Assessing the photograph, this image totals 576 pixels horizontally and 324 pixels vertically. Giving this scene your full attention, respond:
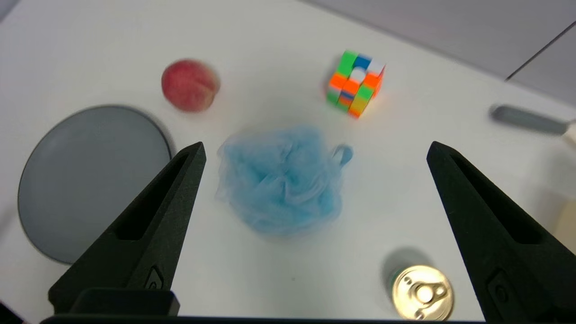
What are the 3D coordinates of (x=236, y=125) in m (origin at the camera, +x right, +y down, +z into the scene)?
(-0.080, -0.056, 0.429)

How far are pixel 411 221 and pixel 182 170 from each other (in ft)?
1.120

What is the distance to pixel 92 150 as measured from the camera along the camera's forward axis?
42.7 centimetres

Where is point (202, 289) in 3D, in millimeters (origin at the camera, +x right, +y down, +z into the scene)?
(-113, 161, 374)

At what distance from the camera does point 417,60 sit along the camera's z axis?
16.94 inches

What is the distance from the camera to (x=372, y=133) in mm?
407

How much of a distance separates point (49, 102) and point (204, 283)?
1.263 feet

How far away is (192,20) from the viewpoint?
47.6 cm

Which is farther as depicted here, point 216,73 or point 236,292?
point 216,73

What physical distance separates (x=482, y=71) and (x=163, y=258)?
48.6 centimetres

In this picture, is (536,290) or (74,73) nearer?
(536,290)

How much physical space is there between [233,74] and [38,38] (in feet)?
1.171

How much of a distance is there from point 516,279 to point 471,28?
0.404m

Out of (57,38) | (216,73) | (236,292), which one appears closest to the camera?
(236,292)

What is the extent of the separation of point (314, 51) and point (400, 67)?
0.426 feet

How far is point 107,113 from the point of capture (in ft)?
1.405

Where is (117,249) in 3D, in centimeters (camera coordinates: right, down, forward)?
(-4.1, 2.0, 6.9)

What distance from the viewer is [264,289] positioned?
0.367 meters

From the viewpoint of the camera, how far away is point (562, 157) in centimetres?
37.7

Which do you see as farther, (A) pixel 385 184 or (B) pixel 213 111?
(B) pixel 213 111

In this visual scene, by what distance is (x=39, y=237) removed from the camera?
394mm

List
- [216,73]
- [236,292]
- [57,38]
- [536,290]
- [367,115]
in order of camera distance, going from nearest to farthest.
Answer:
[536,290], [236,292], [367,115], [216,73], [57,38]

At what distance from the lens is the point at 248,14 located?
0.475 m
